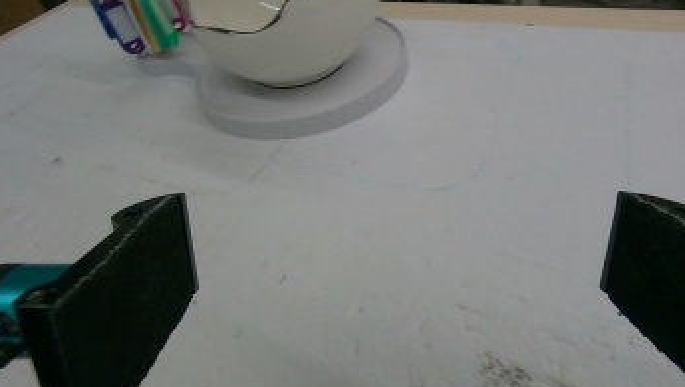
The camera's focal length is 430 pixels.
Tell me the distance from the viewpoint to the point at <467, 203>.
It's 22.6 centimetres away.
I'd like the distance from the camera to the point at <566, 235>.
About 20.2 centimetres from the camera.
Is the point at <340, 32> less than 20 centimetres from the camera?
No
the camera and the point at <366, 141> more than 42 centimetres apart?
No
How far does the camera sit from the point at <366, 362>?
Close to 17.7 centimetres.
